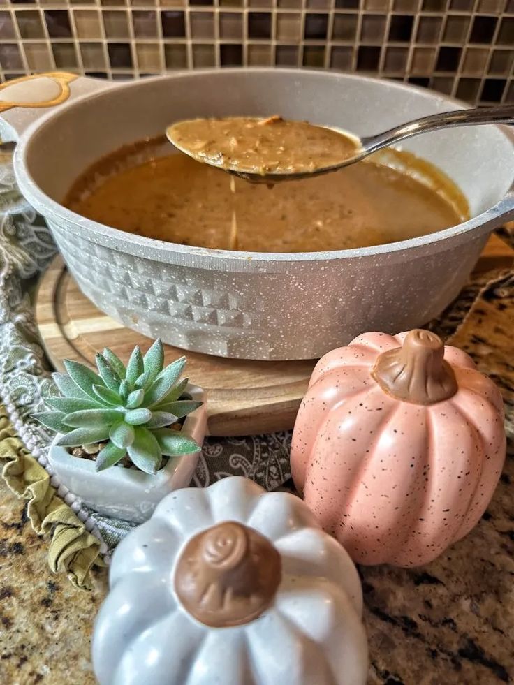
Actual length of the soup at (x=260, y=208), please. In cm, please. 25.8 cm.
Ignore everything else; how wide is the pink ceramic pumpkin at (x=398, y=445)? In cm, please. 9.4 cm.
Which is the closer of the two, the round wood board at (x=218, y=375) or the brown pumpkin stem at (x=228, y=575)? The brown pumpkin stem.
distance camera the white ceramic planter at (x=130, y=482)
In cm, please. 35.8 cm.
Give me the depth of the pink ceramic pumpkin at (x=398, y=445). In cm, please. 33.5 cm.
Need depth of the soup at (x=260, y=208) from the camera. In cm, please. 53.9 cm.
